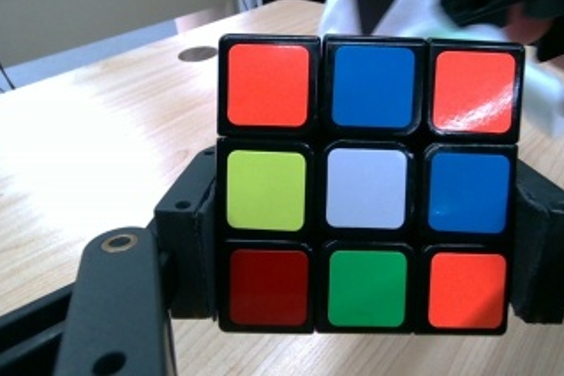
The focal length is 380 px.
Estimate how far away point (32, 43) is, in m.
1.303
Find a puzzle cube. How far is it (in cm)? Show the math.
Location: (367, 184)
Opposite edges: (217, 181), (512, 189)
Apparent size = √((512 - 217)² + (189 - 181)²) = 295 px
Actual size ≈ 6.0 cm
Depth = focal length · actual size / apparent size = 380 · 6.0 / 295 = 7.7 cm
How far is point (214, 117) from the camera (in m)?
0.344
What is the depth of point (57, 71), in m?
1.388
